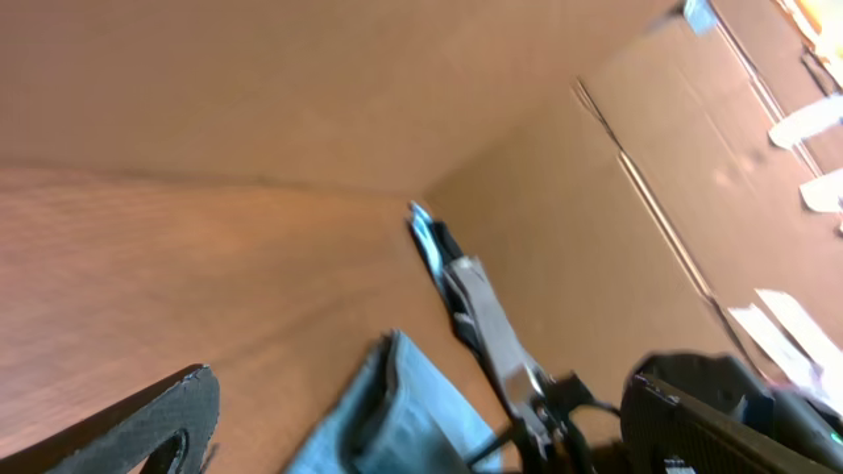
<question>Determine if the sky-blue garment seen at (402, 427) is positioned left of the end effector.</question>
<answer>Yes</answer>
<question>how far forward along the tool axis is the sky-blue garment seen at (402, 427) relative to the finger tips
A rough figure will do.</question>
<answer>18 cm from the fingertips.</answer>
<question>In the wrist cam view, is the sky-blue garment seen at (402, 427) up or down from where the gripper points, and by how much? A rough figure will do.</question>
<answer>23 cm down in the tool frame.</answer>
